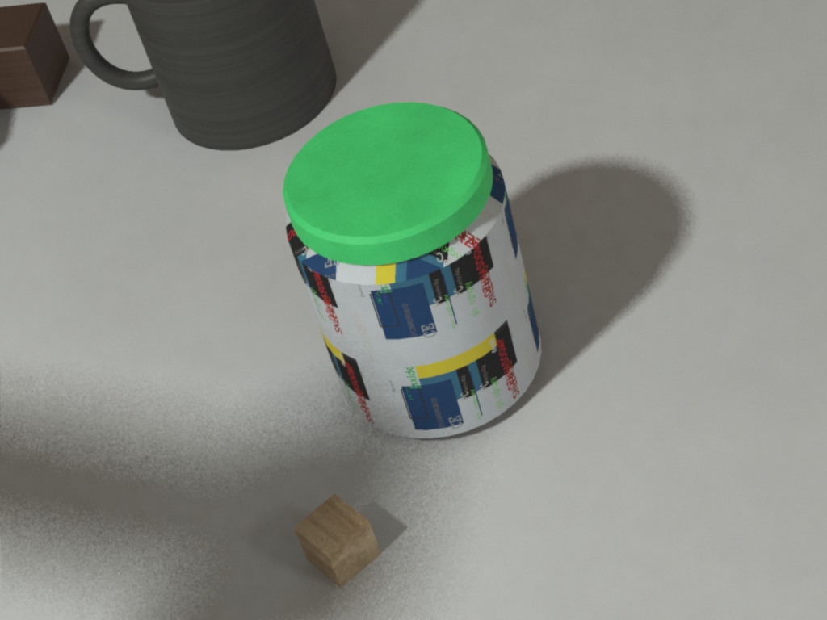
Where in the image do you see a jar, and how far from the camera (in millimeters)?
[413,269], 653 millimeters

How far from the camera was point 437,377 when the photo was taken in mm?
693

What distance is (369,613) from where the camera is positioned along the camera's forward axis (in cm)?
67.2

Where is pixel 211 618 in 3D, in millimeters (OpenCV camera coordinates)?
(-80, 123, 686)

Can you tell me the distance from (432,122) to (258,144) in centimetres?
22.2

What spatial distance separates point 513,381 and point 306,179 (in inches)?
4.83

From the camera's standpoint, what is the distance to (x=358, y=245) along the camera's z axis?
2.121ft

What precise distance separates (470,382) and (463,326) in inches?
1.22

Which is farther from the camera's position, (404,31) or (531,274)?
(404,31)

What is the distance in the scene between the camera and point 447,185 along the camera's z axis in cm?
65.6

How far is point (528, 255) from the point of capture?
79.1cm

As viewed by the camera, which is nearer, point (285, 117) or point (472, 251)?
point (472, 251)

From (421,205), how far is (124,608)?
0.675 ft

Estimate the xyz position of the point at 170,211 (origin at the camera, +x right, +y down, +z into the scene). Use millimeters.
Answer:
(-122, -50, 867)

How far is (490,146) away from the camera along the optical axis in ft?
2.79

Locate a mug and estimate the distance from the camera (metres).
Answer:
(224, 65), 0.851 metres

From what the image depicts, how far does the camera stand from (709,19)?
88.3 cm

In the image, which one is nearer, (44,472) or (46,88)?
(44,472)

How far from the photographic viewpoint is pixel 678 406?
711 mm
